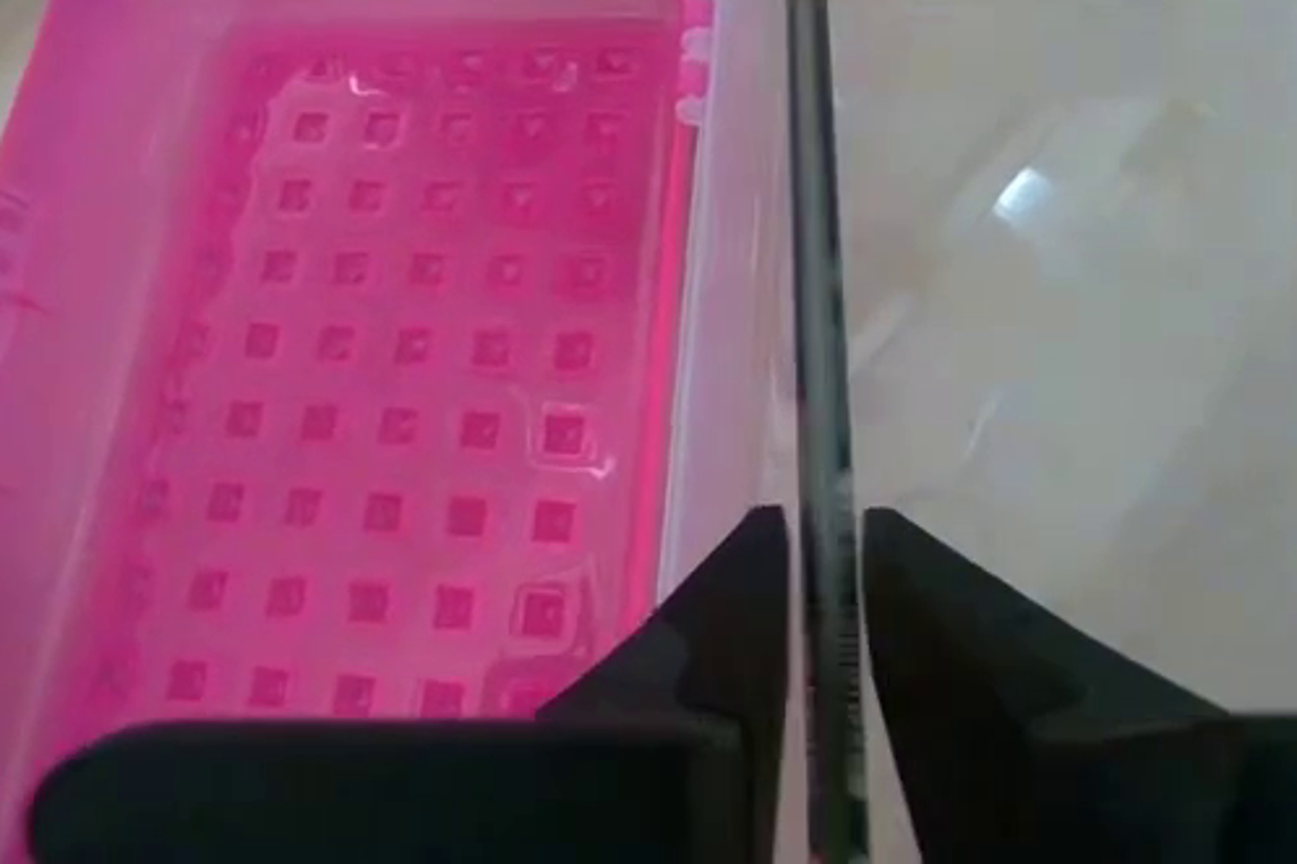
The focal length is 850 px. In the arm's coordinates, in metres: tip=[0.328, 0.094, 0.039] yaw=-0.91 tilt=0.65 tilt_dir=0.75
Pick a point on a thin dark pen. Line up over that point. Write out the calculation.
Thin dark pen: at (815, 314)
Spot straight below the gripper: (825, 581)
Offset right in the picture ≈ -0.002 m
Offset up in the picture ≈ 0.030 m
Picture right, in the arm's axes = (cos(yaw), sin(yaw)) = (cos(-0.91), sin(-0.91)) = (0.614, -0.790)
Picture up, in the arm's axes = (-sin(yaw), cos(yaw)) = (0.790, 0.614)
Move = offset right * picture right + offset up * picture up = -0.002 * (0.614, -0.790) + 0.030 * (0.790, 0.614) = (0.022, 0.020) m
Target = tip + move = (0.328, 0.094) + (0.022, 0.020) = (0.350, 0.114) m
Length of the move = sqrt(0.022^2 + 0.020^2) = 0.030 m
Already lined up (within 0.02 m)? 0.030 >= 0.02, so no
